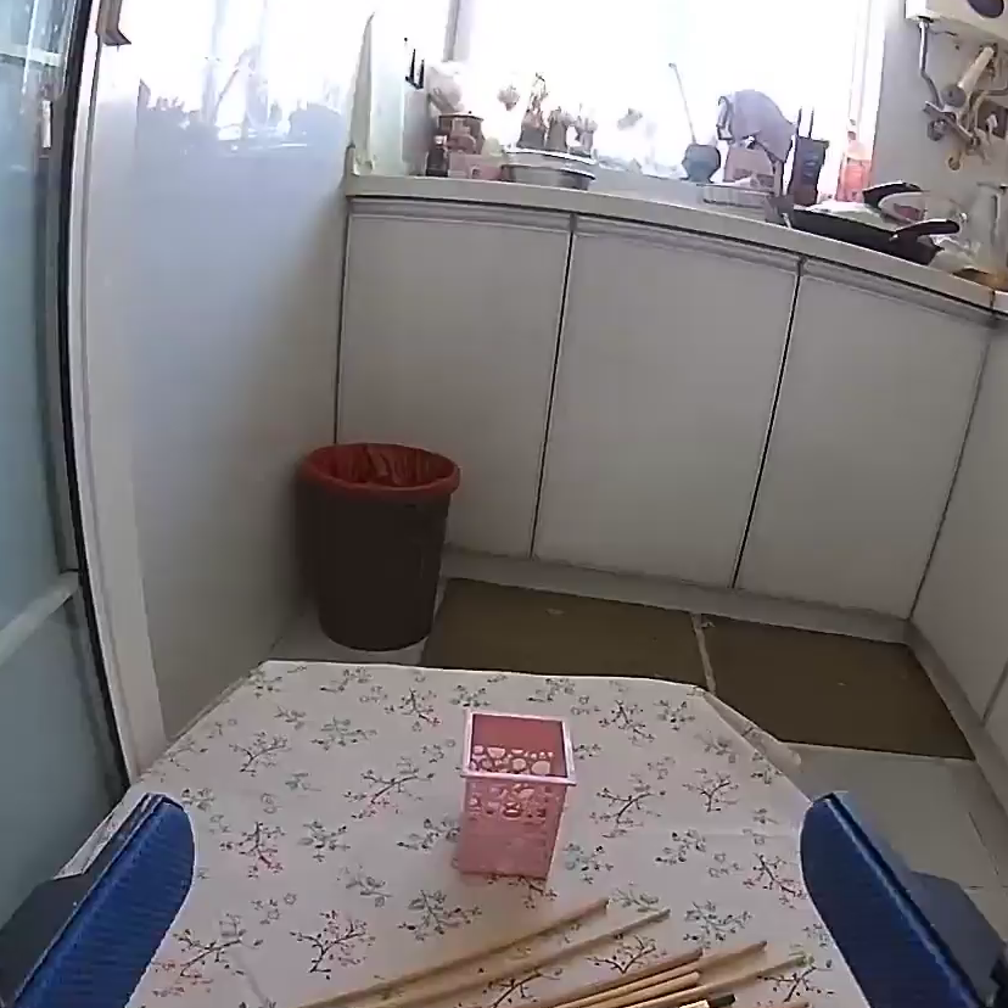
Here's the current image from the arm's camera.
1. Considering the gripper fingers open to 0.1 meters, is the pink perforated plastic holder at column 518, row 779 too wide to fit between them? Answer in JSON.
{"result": false}
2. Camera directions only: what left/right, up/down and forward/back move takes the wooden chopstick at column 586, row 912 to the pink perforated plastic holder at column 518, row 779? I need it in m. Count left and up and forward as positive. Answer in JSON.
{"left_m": 0.049, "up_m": 0.104, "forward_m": -0.015}
